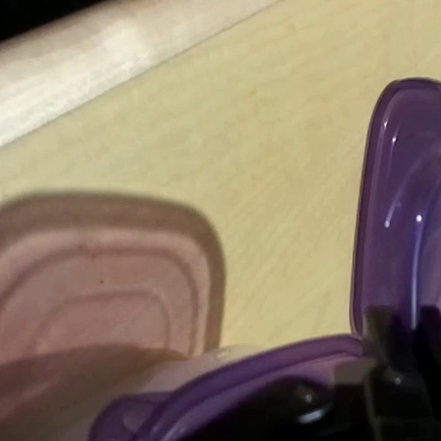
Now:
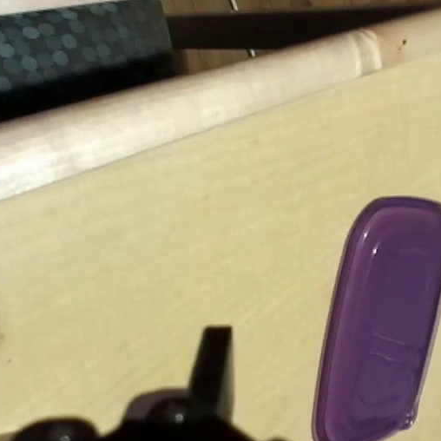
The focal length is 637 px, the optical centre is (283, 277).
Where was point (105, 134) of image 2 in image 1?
[162, 26]
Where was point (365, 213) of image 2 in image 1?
[384, 98]
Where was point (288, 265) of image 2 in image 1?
[324, 157]
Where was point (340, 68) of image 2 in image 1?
out of view
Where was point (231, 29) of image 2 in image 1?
out of view
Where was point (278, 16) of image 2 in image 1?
out of view
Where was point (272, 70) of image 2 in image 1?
out of view
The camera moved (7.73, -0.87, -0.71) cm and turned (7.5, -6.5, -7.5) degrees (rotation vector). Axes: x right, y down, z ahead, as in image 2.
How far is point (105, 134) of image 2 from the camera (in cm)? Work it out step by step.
Same point in image 1: (162, 26)
Lens distortion: small
With the camera's turn undone = (162, 26) rotated by (-7.5, 6.5, 7.5) degrees = (266, 112)
Disparity in x = 266 - 105 = 161 px
Pixels from centre = 266 - 283 = -17 px
Depth = (focal length * move right - pixels from centre * move ahead) / disparity = (637 * 7.73 - (-17) * (-0.71)) / 161 = (4924.01 - 12.07) / 161 = 4911.94 / 161 = 30.5 cm
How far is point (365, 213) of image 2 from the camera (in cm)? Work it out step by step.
Same point in image 1: (384, 98)
Lens distortion: small
With the camera's turn undone = (384, 98) rotated by (-7.5, 6.5, 7.5) degrees = (473, 201)
Disparity in x = 473 - 365 = 108 px
Pixels from centre = 473 - 283 = 190 px
Depth = (focal length * move right - pixels from centre * move ahead) / disparity = (637 * 7.73 - 190 * (-0.71)) / 108 = (4924.01 - (-134.9)) / 108 = 5058.91 / 108 = 46.8 cm
